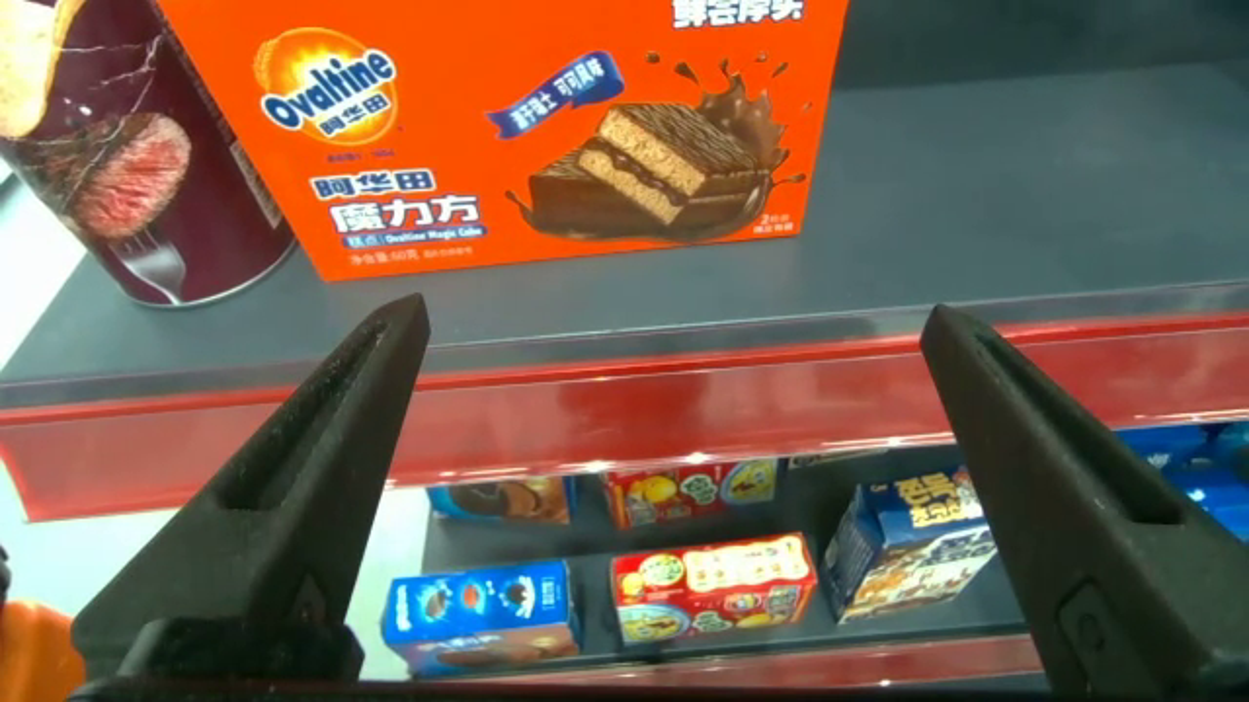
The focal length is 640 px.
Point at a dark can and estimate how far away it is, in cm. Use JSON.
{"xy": [135, 176], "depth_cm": 18.6}
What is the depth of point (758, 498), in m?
0.566
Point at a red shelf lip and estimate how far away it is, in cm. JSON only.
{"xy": [644, 398], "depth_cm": 20.2}
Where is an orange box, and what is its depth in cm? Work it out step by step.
Pixel: (527, 127)
Edge pixels: (241, 140), (818, 140)
Apparent size = 818 - 241 = 577 px
True size ≈ 16.8 cm
Distance from the camera = focal length × true size / apparent size = 640 × 16.8 / 577 = 18.6 cm
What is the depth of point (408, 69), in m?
0.167
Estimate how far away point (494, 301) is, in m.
0.212
